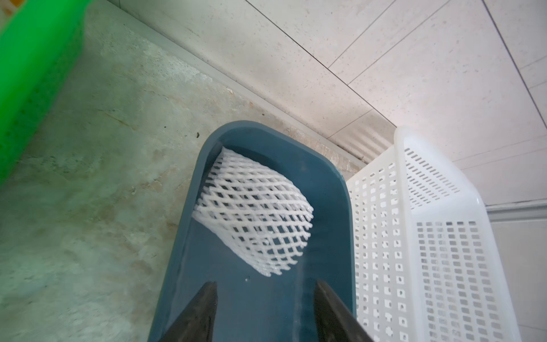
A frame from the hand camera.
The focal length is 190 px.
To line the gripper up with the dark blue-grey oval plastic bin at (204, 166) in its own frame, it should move 44 mm left and 34 mm up.
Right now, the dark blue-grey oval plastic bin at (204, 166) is 82 mm from the gripper tips.
